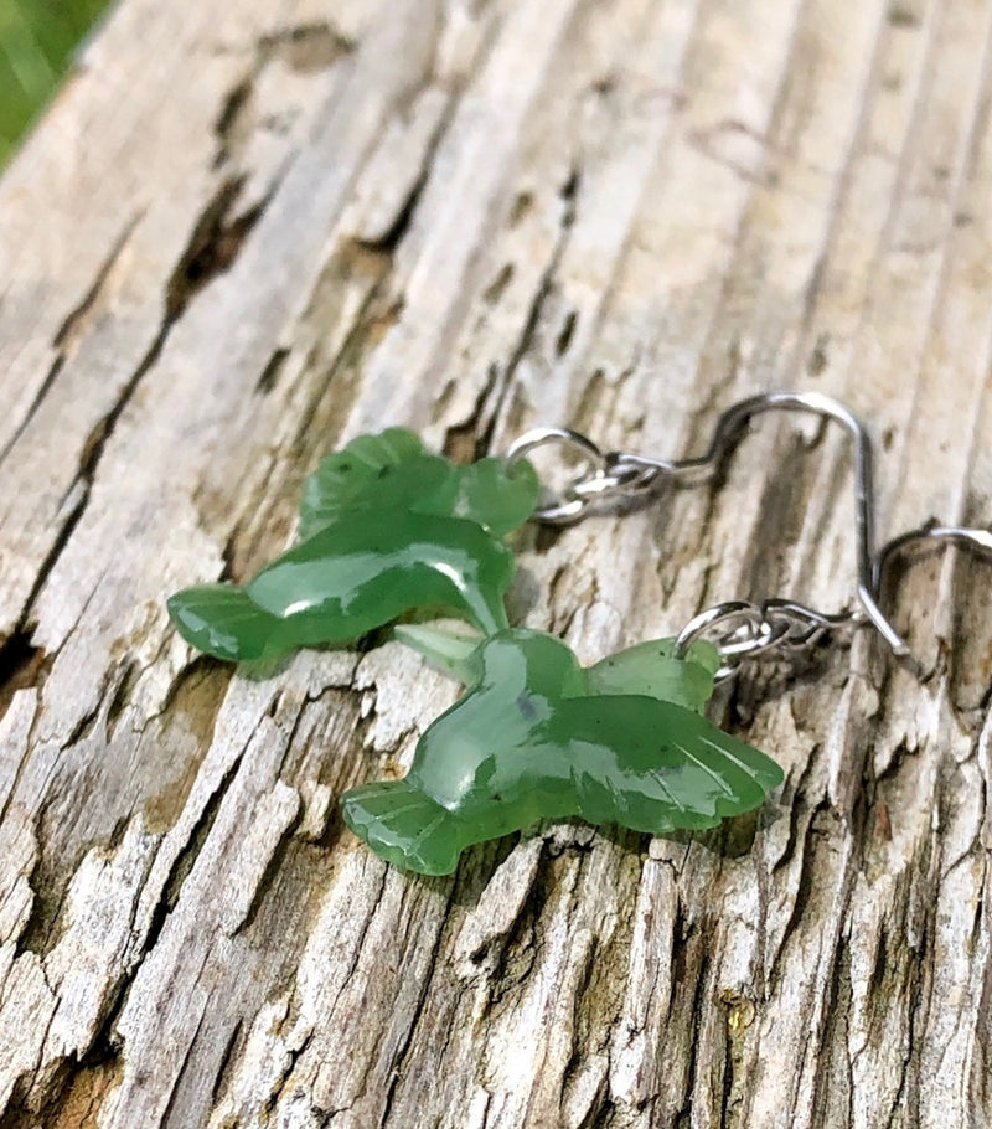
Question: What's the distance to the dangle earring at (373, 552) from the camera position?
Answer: About 10 centimetres

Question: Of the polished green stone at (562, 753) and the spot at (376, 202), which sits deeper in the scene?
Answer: The spot at (376, 202)

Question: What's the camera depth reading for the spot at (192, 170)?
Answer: About 12 centimetres

